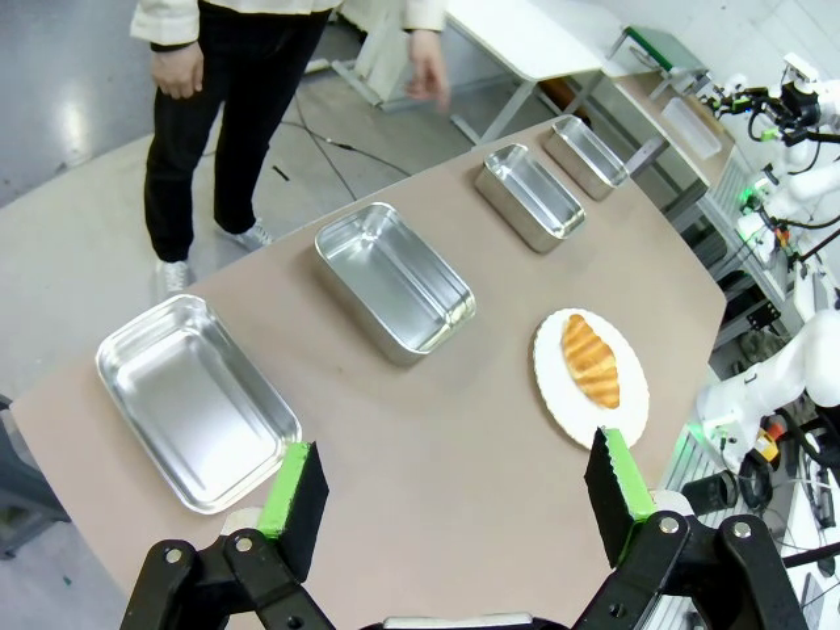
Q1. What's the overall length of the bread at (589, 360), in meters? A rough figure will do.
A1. Maybe 0.15 meters.

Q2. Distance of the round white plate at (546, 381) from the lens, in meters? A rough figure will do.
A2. It's roughly 0.63 meters from the lens.

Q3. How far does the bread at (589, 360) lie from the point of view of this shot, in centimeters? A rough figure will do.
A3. Close to 64 centimeters.

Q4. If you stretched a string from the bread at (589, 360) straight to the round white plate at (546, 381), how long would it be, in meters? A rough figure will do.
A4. approx 0.08 meters

